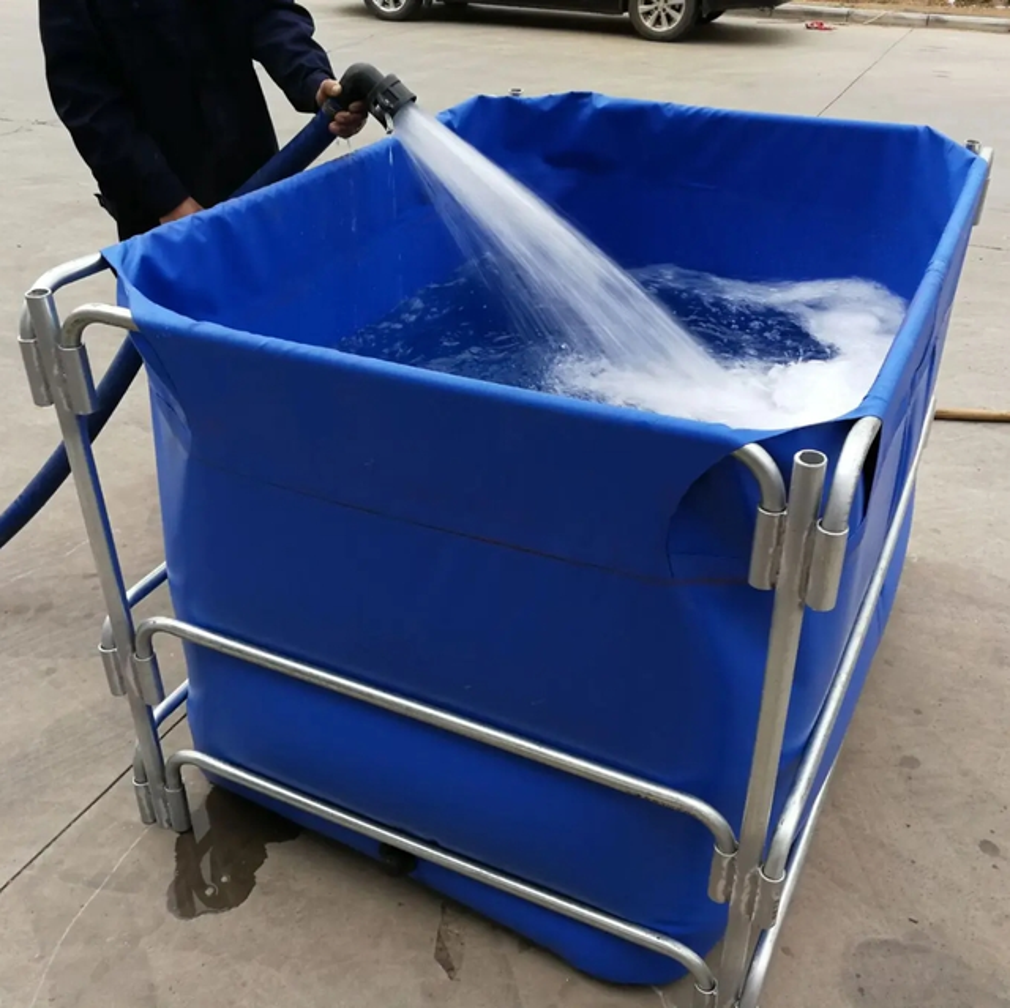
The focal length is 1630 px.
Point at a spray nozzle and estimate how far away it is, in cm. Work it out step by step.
Position in the image: (371, 93)
Edges: (341, 87), (415, 100)
Size in pixels = sqrt((415 - 341)^2 + (100 - 87)^2) = 75 px
Real size: about 15.4 cm
Distance = focal length * real size / size in pixels = 1630 * 15.4 / 75 = 334.7 cm
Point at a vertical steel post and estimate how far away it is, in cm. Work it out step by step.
Position in the image: (97, 533)
Edges: (40, 287), (168, 817)
Size in pixels = sqrt((168 - 40)^2 + (817 - 287)^2) = 545 px
Real size: about 91.4 cm
Distance = focal length * real size / size in pixels = 1630 * 91.4 / 545 = 273.4 cm
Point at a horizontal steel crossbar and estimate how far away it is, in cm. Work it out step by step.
Position in the image: (439, 721)
Edges: (145, 622), (733, 835)
Size in pixels = sqrt((733 - 145)^2 + (835 - 622)^2) = 625 px
Real size: about 98.5 cm
Distance = focal length * real size / size in pixels = 1630 * 98.5 / 625 = 256.9 cm
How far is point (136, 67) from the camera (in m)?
3.372
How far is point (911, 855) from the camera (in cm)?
305.8
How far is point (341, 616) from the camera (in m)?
2.631
